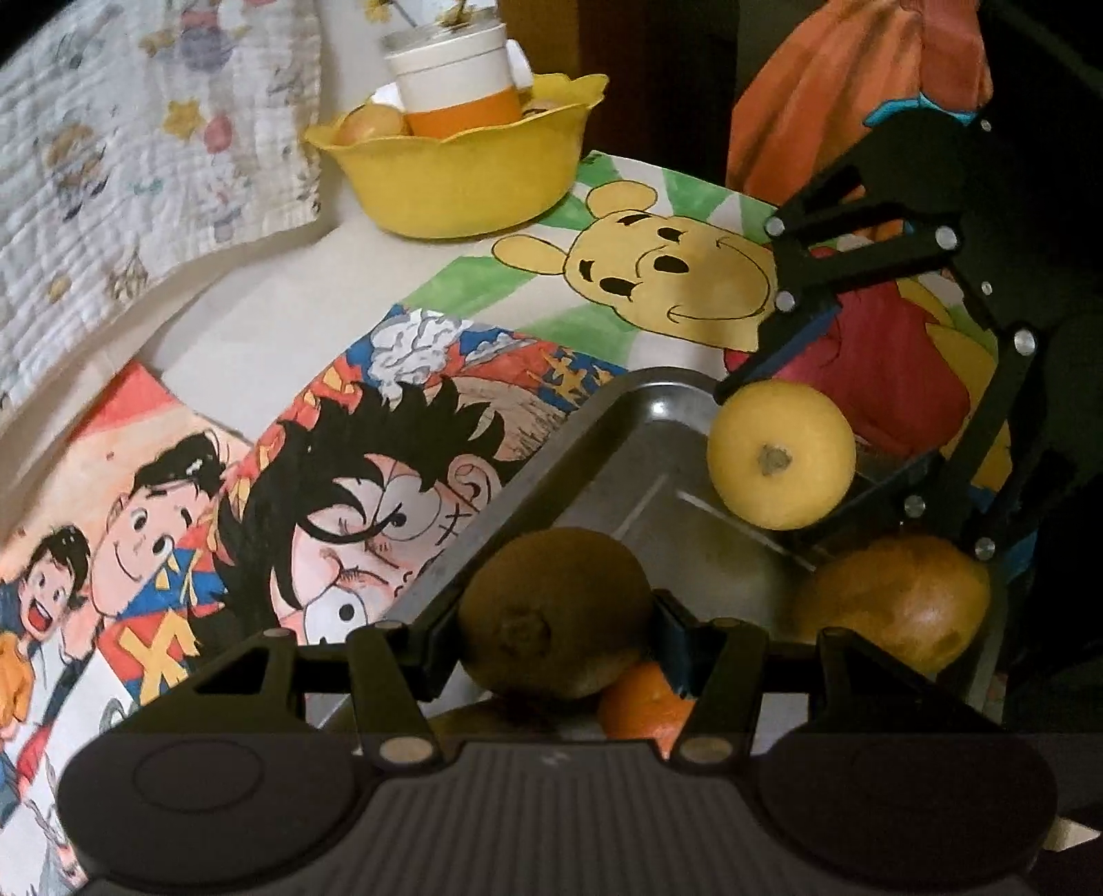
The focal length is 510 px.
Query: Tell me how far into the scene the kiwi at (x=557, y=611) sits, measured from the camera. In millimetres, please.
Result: 126mm.
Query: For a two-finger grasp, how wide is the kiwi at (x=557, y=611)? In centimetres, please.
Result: 5cm.
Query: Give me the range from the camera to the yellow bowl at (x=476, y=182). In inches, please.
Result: 11in.
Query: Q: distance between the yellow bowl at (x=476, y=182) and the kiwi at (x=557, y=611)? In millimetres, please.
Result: 274mm.
